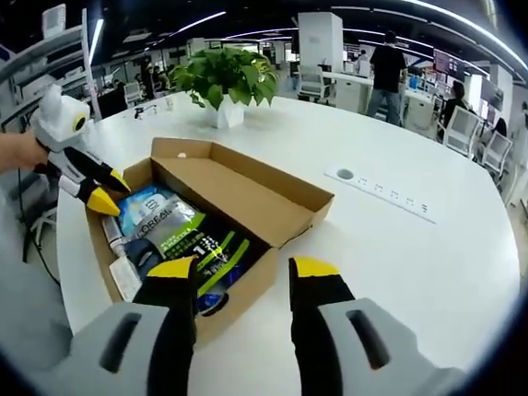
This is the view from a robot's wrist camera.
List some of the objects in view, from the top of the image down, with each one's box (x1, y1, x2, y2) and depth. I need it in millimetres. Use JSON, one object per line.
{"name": "green potted plant", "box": [170, 48, 278, 128], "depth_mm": 554}
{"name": "white office chair", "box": [299, 65, 326, 100], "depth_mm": 2825}
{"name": "white office chair", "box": [124, 82, 144, 108], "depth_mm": 4337}
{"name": "open cardboard box", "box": [87, 138, 334, 344], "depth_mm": 276}
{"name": "blue plastic packet", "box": [117, 185, 175, 238], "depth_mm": 316}
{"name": "white small box", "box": [110, 256, 142, 302], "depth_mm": 160}

